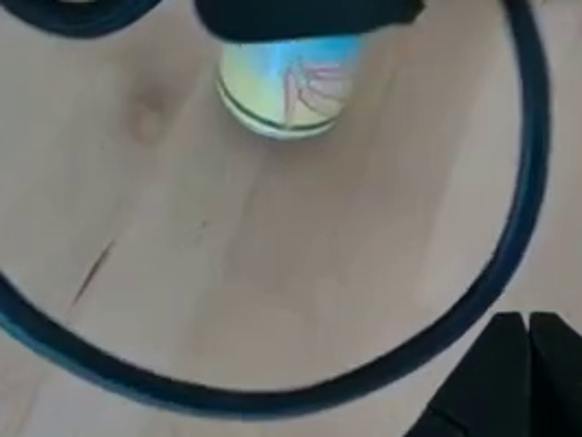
Please determine how far apart point column 499, row 326 and point column 446, row 255 are.
Options: 40.1cm | 84.9cm | 58.4cm | 27.6cm
27.6cm
Point column 163, row 194 or point column 499, row 326: which one is nearer the camera?
Options: point column 499, row 326 | point column 163, row 194
point column 499, row 326
Could you estimate how far point column 446, row 255 is from the camera?
Options: 22.1cm | 36.2cm | 13.5cm | 8.2cm
36.2cm
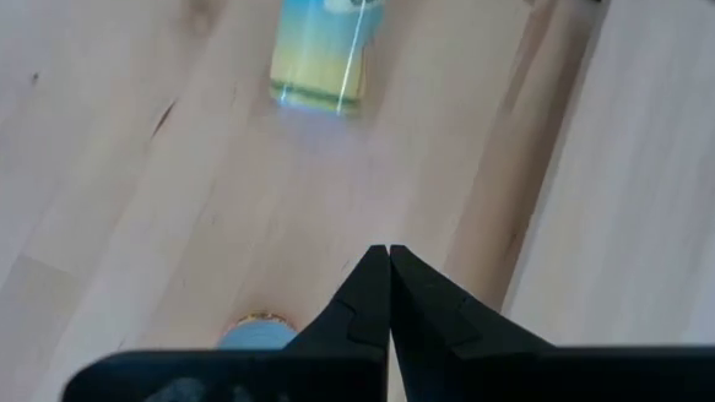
Please determine how far apart point column 142, row 79 and point column 3, row 69 are.
Options: 4.5cm | 9.0cm
9.0cm
Could you estimate how far point column 588, row 245 is from the camera?
Options: 18.8cm | 47.2cm | 29.8cm | 74.7cm
29.8cm
